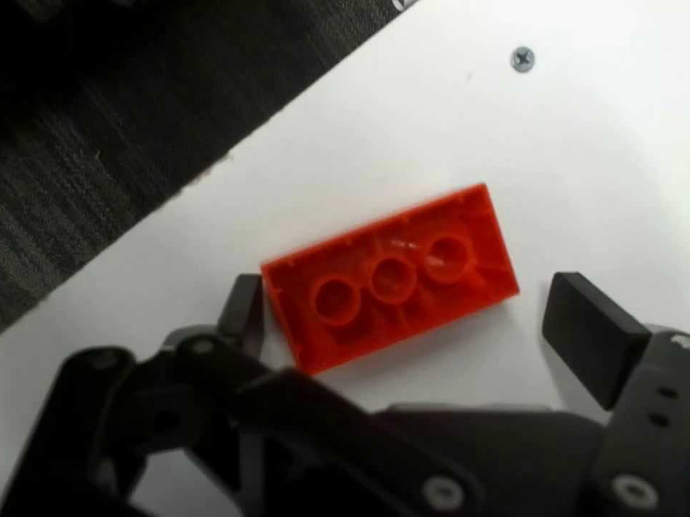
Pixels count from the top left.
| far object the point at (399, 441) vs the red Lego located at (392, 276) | the red Lego located at (392, 276) |
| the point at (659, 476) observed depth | 7.4 centimetres |
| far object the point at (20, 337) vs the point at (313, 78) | the point at (313, 78) |
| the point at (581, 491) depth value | 7.7 centimetres |
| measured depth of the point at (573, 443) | 9.0 centimetres |
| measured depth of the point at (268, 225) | 15.6 centimetres |
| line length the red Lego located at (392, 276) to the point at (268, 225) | 4.0 centimetres |
